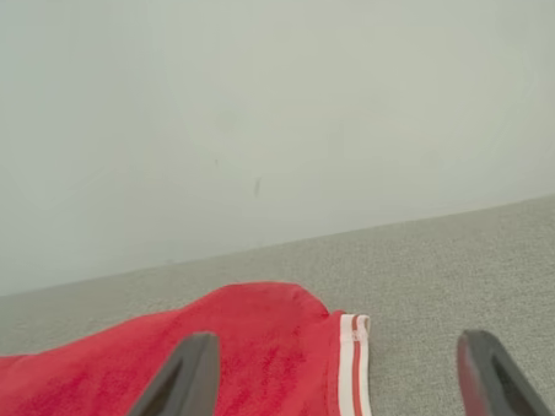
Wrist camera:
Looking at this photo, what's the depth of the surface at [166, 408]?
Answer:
Approximately 88 mm.
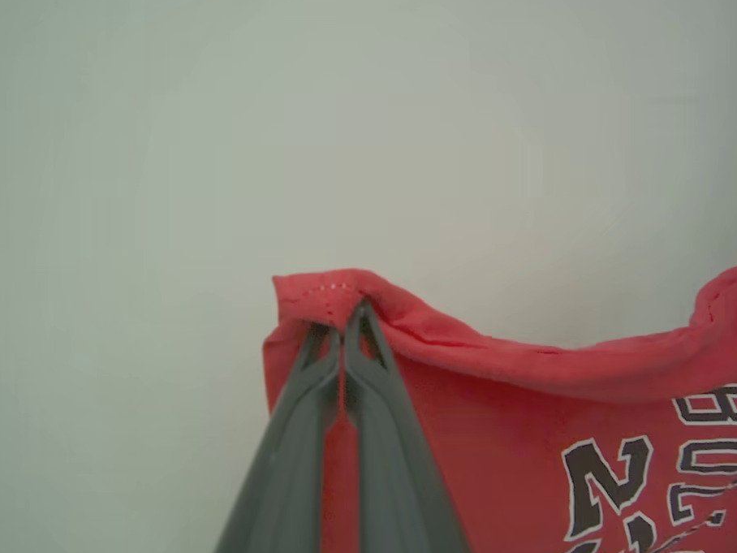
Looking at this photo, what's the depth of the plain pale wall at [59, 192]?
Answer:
Approximately 283 mm.
